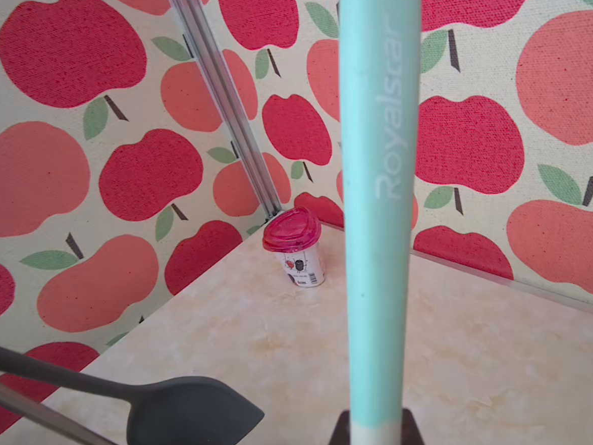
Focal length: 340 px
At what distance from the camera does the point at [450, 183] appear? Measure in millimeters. 482 mm
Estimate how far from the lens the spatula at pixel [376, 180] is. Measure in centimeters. 5.4 cm
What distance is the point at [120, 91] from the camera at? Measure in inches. 26.1 in
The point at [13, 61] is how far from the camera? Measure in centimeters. 57.7 cm
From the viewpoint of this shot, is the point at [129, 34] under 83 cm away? yep
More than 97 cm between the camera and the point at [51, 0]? nope
